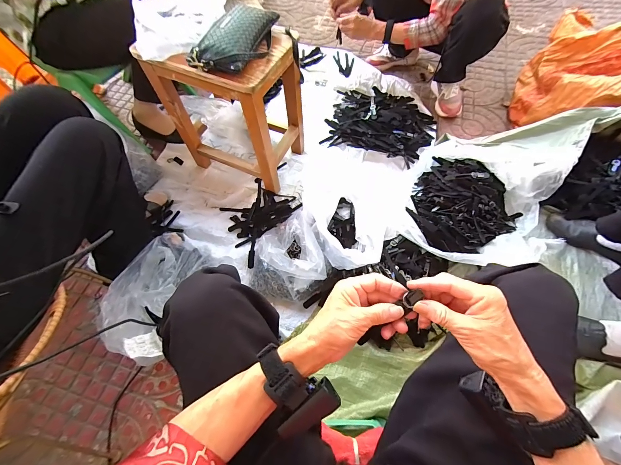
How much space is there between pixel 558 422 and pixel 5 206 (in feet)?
2.31

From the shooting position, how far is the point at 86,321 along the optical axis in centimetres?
71.4

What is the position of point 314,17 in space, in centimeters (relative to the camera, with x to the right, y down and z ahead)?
(1.8, -103.6, 129.3)

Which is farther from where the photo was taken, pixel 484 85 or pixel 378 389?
pixel 484 85

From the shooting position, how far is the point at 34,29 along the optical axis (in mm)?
653

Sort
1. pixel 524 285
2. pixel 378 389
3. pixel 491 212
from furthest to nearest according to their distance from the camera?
pixel 491 212 > pixel 378 389 > pixel 524 285

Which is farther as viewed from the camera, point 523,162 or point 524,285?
point 523,162

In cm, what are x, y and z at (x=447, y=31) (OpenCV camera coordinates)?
(40.5, -59.7, 79.4)

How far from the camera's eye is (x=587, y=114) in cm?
76.8

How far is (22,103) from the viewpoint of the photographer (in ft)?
1.51

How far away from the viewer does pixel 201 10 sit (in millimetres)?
625

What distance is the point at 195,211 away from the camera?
0.83 metres

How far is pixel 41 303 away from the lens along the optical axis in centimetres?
41.7

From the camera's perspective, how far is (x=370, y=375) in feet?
2.09

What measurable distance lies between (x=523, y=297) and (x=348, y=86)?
0.93 metres

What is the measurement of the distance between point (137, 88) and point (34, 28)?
8.97 inches

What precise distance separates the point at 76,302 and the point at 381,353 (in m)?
0.82

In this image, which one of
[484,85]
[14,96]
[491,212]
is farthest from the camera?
[484,85]

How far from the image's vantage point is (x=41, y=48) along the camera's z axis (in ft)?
2.27

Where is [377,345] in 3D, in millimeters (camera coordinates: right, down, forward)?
(164, 277, 655)

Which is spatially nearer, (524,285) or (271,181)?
(524,285)

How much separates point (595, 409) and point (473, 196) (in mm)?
505

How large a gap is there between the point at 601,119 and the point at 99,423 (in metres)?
1.49
